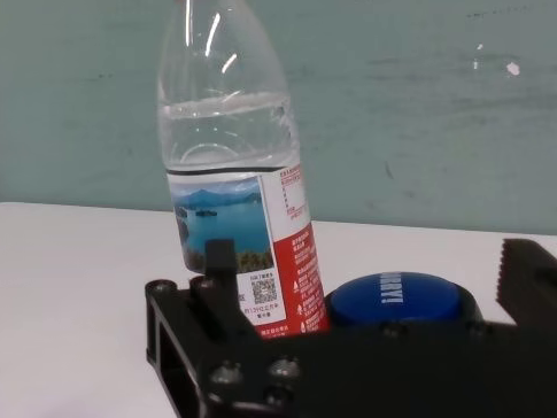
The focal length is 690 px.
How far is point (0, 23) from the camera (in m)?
0.907
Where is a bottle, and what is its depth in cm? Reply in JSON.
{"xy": [229, 139], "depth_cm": 29.4}
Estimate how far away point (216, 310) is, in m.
0.138
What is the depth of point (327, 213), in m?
0.640
